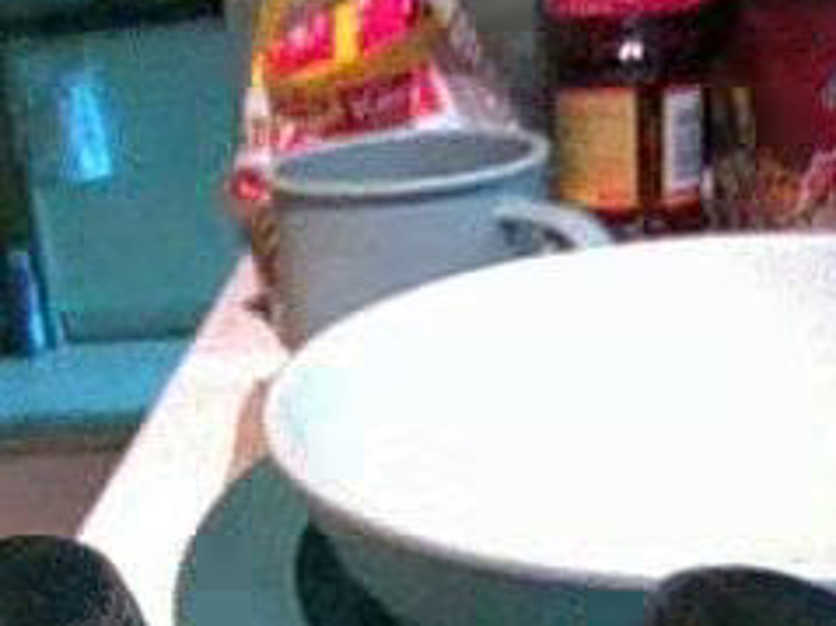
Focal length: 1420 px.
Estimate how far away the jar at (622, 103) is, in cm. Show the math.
Actual span ≈ 5.4 cm
Edge pixels: (554, 103), (704, 103)
Span in pixels = 704 − 554 = 150 px
Depth = focal length × actual span / span in pixels = 1420 × 5.4 / 150 = 51.1 cm
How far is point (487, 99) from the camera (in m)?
0.500
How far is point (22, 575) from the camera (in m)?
0.091
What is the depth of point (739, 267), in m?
0.297
